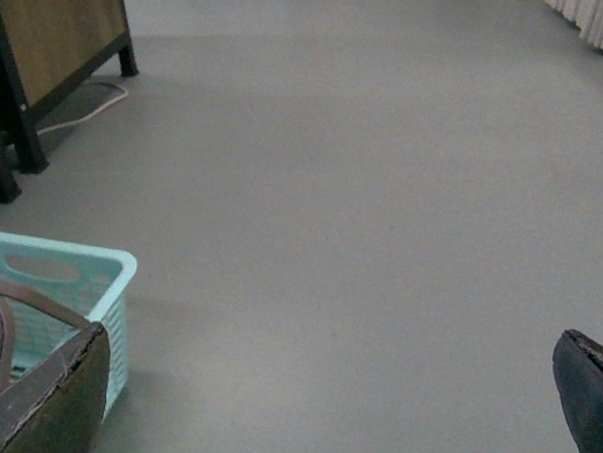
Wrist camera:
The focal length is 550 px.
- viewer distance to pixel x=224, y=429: 68.2 centimeters.
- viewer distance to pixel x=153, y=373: 74.8 centimeters.
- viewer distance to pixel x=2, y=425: 7.1 centimeters.
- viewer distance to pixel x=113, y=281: 63.2 centimeters.
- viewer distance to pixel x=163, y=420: 69.1 centimeters.
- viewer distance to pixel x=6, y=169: 111.4 centimeters.
